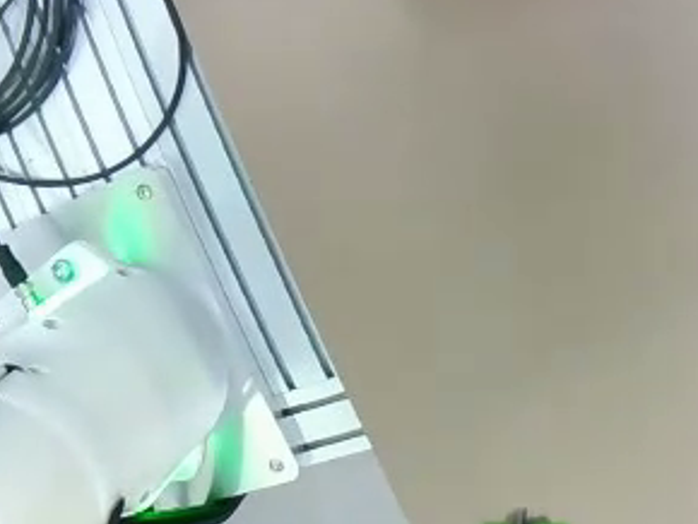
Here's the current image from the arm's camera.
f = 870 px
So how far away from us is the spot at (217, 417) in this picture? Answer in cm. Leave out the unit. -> 58
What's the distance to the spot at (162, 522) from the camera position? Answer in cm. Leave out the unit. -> 60
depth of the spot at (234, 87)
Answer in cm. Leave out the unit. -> 38
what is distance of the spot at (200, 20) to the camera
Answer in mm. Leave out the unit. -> 373
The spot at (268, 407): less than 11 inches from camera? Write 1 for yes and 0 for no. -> 0
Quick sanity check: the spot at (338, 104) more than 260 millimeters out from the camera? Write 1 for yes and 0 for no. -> 1
